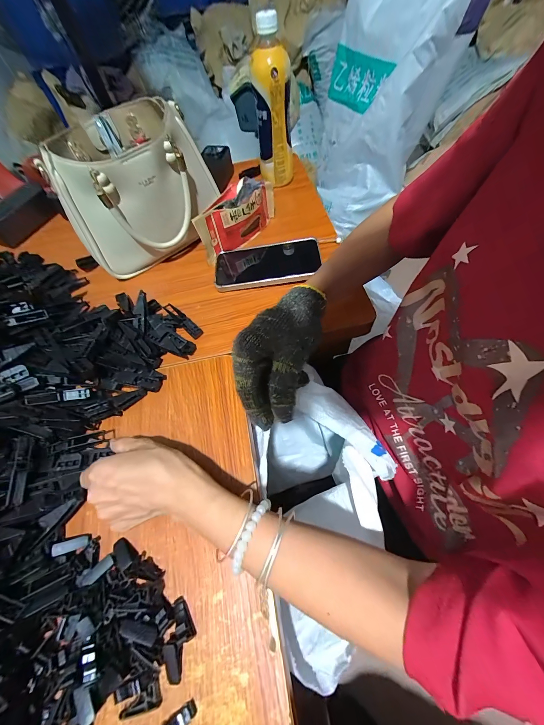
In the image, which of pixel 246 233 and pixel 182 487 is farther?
pixel 246 233

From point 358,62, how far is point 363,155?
21.9cm

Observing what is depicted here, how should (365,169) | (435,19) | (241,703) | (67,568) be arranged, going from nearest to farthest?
(241,703)
(67,568)
(435,19)
(365,169)

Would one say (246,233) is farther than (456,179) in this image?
Yes

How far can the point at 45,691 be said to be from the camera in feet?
0.71

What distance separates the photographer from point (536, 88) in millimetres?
154

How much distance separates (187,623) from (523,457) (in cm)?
28.4

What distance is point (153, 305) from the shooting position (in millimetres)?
410

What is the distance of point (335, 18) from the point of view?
46.99 inches

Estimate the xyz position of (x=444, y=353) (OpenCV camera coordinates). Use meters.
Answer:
(0.147, -0.008, 0.229)

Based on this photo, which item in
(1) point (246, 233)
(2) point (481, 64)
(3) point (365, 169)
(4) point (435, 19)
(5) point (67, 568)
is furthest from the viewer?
(2) point (481, 64)

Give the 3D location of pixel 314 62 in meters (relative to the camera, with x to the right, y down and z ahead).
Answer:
(0.200, -1.417, 1.270)

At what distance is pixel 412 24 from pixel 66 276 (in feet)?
3.09

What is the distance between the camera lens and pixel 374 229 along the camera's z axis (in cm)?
31.4

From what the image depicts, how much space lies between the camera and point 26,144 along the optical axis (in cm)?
132.2

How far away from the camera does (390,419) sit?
32.5 centimetres

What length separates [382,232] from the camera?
311mm

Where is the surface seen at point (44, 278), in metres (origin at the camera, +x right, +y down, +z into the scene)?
(-0.360, -0.134, 0.427)

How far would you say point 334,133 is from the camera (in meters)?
0.89

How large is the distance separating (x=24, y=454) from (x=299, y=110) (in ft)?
5.76

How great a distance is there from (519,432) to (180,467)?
9.77 inches

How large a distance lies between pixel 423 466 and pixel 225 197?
45.0 centimetres

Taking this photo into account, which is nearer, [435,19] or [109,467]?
[109,467]
